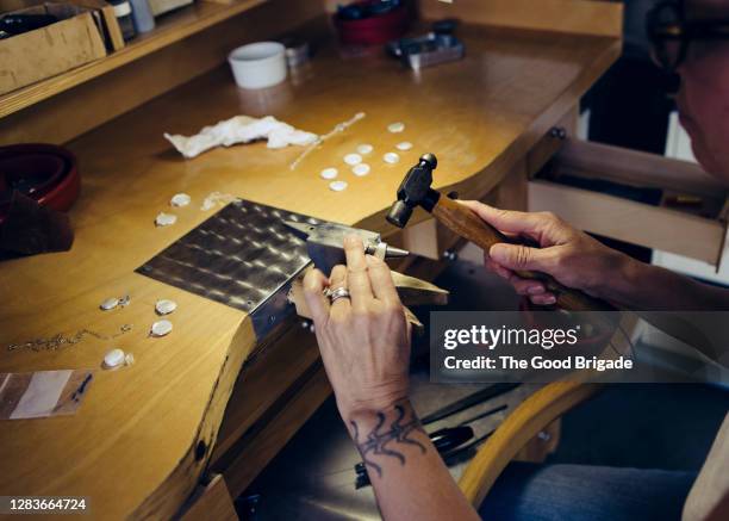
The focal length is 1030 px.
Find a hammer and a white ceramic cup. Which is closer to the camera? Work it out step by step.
Hammer: pixel (473, 230), depth ≈ 103.9 cm
White ceramic cup: pixel (259, 64), depth ≈ 146.9 cm
Compare the depths: 103.9 < 146.9
Answer: hammer
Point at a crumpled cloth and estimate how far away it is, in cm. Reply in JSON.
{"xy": [241, 135], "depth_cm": 130.8}
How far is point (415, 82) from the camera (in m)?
1.430
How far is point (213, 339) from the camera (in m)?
0.986
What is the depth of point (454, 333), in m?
1.270
